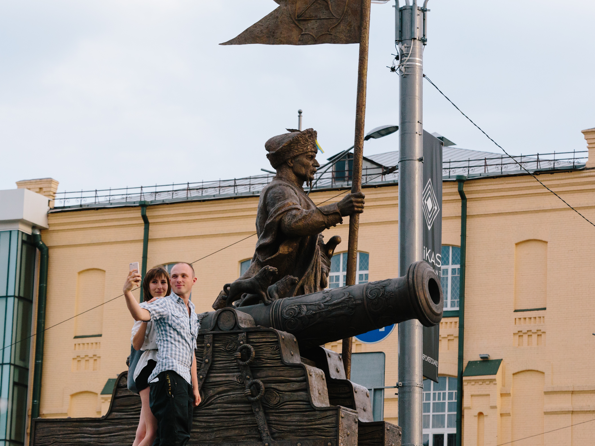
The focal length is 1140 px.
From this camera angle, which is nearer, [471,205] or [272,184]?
[272,184]

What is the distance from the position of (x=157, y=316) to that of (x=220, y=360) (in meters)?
1.16

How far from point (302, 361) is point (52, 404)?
960 inches

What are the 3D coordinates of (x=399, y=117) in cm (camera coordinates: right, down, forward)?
(105, -108, 1177)

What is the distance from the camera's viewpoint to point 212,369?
7.24 m

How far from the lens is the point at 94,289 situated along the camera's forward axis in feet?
103

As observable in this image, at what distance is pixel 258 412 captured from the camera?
6.99 metres

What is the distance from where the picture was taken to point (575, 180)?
27335 millimetres

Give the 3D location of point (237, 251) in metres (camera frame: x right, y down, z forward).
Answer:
(-1.59, 0.75, 30.05)

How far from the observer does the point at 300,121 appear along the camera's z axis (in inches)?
1202

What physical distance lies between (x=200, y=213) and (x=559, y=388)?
10507 mm

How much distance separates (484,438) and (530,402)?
136 centimetres

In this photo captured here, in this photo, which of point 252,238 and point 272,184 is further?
point 252,238

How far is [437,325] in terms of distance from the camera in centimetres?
965

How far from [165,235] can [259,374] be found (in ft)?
79.1

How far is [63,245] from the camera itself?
3176 cm

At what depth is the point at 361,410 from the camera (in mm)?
7595

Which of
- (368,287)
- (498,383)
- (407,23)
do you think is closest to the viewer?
(368,287)

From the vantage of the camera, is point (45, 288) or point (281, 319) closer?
point (281, 319)

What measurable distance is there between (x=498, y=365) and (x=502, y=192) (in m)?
4.19

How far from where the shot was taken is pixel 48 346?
102 ft

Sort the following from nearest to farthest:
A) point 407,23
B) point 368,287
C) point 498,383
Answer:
1. point 368,287
2. point 407,23
3. point 498,383

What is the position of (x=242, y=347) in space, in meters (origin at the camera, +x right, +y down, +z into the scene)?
(-0.35, 0.78, 7.16)
